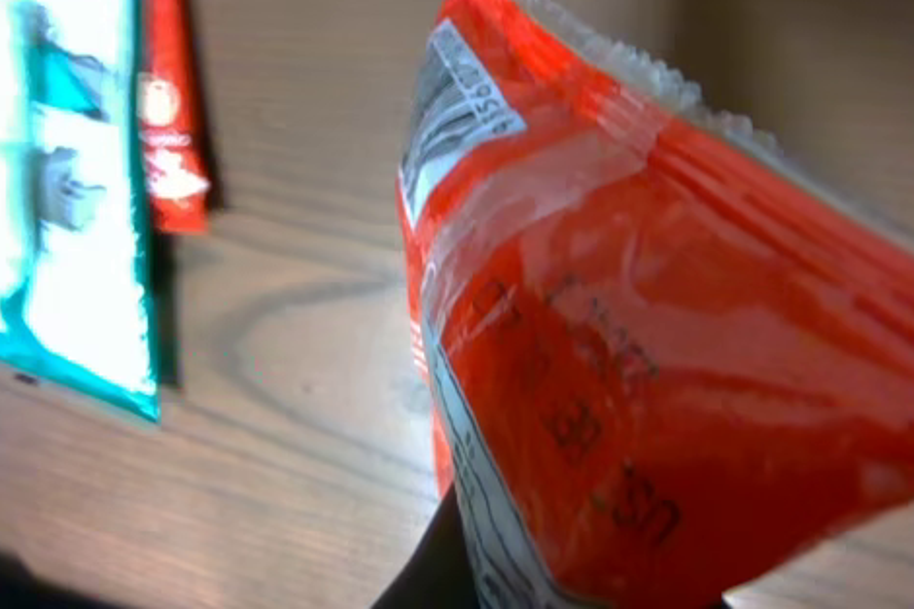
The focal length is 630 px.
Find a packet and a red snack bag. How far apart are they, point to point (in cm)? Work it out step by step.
Packet: at (32, 248), depth ≈ 26.0 cm
Red snack bag: at (177, 183), depth ≈ 23.9 cm
Gap across the image ≈ 7.7 cm
Depth gap = 26.0 - 23.9 = 2.1 cm
Total distance = √(gap across the image² + depth gap²) = √(7.7² + 2.1²) = 8.0 cm
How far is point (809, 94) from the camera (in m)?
0.178
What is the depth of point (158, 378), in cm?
26.5
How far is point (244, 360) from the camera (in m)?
0.262
